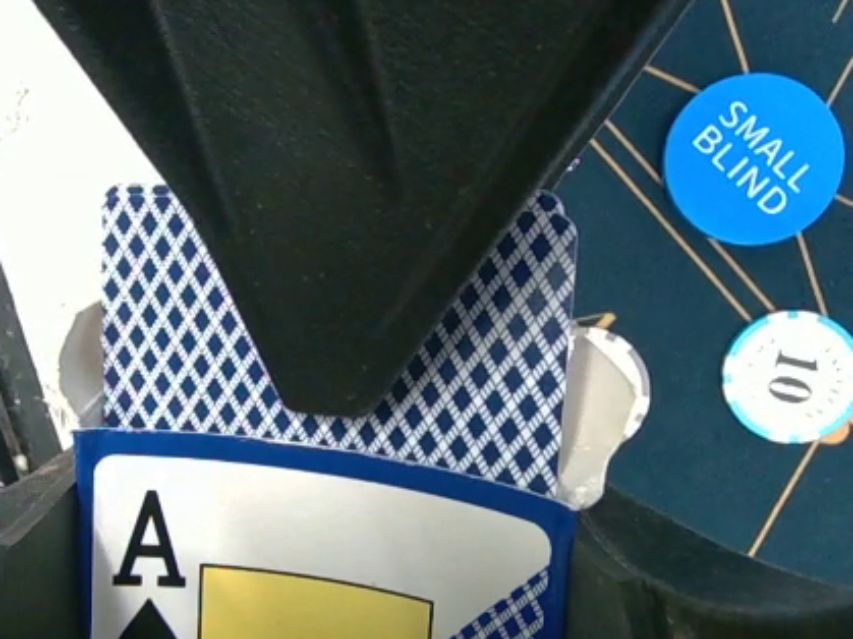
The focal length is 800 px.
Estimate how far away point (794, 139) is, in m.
0.231
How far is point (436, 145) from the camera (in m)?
0.066
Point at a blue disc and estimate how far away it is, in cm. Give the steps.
Location: (758, 145)
Edges: (664, 159), (843, 159)
Span in the image = 843 − 664 = 179 px
True span ≈ 5.0 cm
Distance from the camera = focal length × true span ÷ span in the image = 800 × 5.0 ÷ 179 = 22.3 cm
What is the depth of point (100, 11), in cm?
6.8
